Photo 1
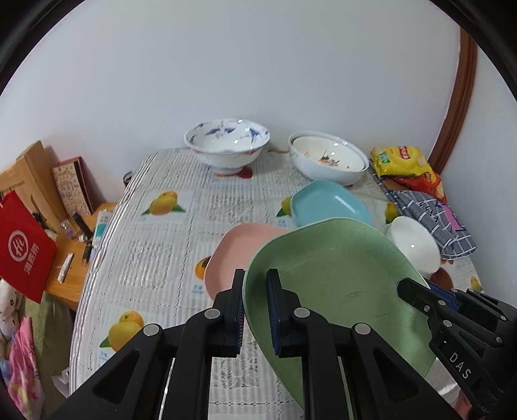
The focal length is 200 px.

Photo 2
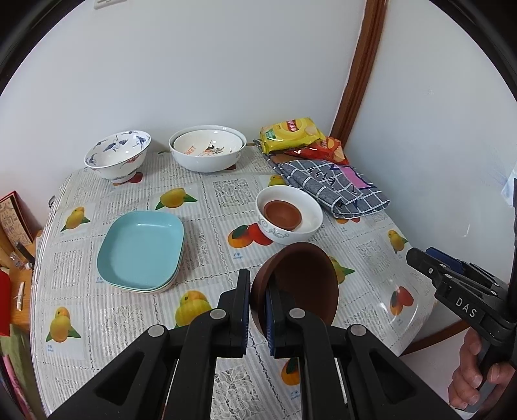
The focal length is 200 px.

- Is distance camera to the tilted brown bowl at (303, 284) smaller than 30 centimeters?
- yes
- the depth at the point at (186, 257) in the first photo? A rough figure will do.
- Relative to the camera, the point at (186, 257) in the first photo sits at a depth of 28 centimeters.
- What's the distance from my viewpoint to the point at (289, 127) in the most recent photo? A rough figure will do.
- The z-distance from the camera to the point at (289, 127) in the most recent photo is 53 centimeters.
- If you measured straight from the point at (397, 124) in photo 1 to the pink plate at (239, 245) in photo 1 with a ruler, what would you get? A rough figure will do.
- As the crow flies, the point at (397, 124) in photo 1 to the pink plate at (239, 245) in photo 1 is 61 centimeters.
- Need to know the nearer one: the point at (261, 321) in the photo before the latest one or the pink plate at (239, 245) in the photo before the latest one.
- The nearer to the camera, of the point at (261, 321) in the photo before the latest one and the pink plate at (239, 245) in the photo before the latest one, is the point at (261, 321) in the photo before the latest one.
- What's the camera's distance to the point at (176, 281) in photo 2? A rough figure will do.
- The distance from the camera to the point at (176, 281) in photo 2 is 28 centimeters.
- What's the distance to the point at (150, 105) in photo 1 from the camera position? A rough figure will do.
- The camera's distance to the point at (150, 105) in photo 1 comes out to 39 centimeters.
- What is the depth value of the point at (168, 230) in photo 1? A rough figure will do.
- The camera's distance to the point at (168, 230) in photo 1 comes out to 30 centimeters.
